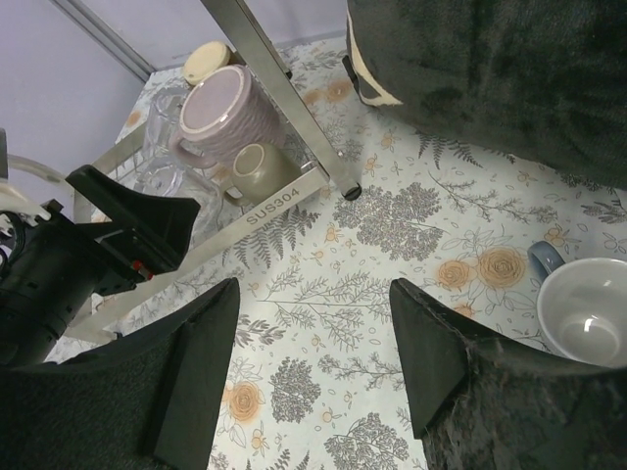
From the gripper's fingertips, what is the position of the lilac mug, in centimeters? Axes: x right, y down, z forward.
-8.7, -14.4, 23.7
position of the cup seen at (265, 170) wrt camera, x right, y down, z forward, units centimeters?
-5.2, -6.8, 38.1
